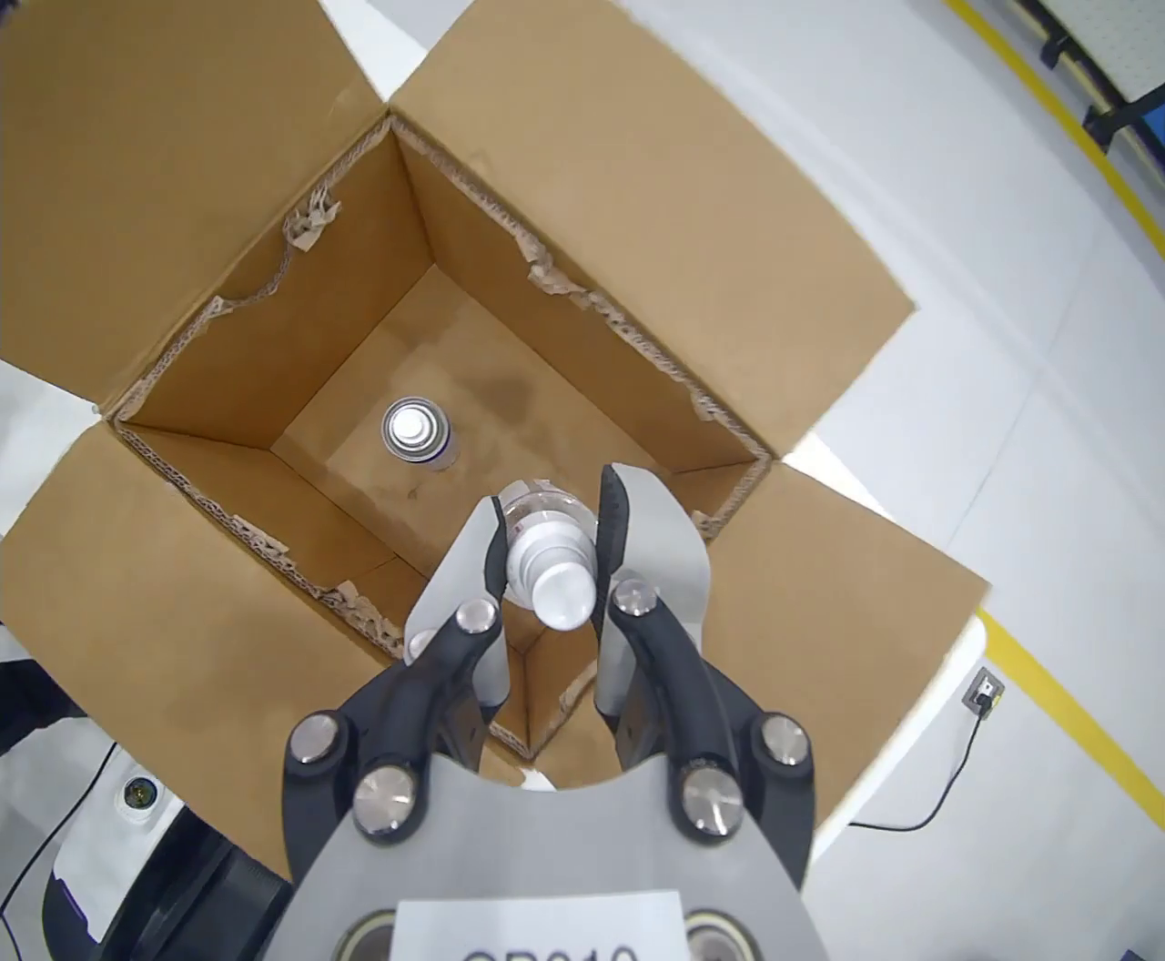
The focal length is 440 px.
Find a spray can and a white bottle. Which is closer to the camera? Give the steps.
Spray can: pixel (414, 429), depth ~ 28.1 cm
White bottle: pixel (540, 569), depth ~ 9.3 cm
Depths: 9.3 < 28.1
Answer: white bottle
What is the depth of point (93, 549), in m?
0.214
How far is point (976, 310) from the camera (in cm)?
122.5
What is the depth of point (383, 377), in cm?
38.6
